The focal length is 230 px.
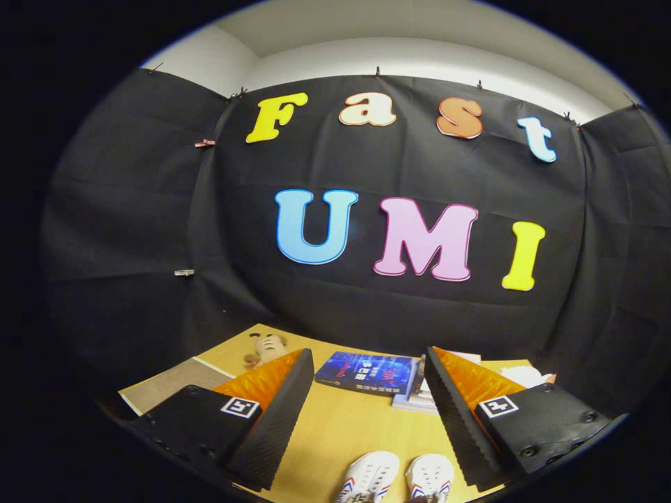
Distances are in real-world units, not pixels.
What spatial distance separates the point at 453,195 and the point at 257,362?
924mm

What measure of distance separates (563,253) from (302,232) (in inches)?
43.78

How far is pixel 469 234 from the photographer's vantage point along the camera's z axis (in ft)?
2.386

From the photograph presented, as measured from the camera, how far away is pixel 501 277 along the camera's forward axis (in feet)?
2.275

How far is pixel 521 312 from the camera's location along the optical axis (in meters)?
0.665

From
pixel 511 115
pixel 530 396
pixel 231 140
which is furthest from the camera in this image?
pixel 231 140

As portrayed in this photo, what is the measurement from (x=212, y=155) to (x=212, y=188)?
24.7cm

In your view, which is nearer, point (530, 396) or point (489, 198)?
point (530, 396)

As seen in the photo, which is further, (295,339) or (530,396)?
(295,339)

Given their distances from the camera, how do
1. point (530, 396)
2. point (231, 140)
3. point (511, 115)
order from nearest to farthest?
1. point (530, 396)
2. point (511, 115)
3. point (231, 140)

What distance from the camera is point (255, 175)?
0.998m

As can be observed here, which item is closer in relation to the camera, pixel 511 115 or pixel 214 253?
pixel 511 115

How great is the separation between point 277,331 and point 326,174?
783 mm

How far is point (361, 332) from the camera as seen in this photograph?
2.852ft

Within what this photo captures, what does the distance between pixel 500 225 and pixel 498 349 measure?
601mm

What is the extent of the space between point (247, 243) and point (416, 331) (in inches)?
33.92

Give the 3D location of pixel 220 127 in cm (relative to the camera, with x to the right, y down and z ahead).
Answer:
(-74.5, -86.0, 107.3)

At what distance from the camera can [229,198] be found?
1.055m

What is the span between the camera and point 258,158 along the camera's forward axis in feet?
3.254

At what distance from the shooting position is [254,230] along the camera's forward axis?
100.9cm

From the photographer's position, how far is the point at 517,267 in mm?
670

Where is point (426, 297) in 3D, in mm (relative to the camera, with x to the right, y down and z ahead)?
(334, 198, 784)

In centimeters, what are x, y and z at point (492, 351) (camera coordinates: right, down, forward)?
(63.6, 48.1, 70.4)
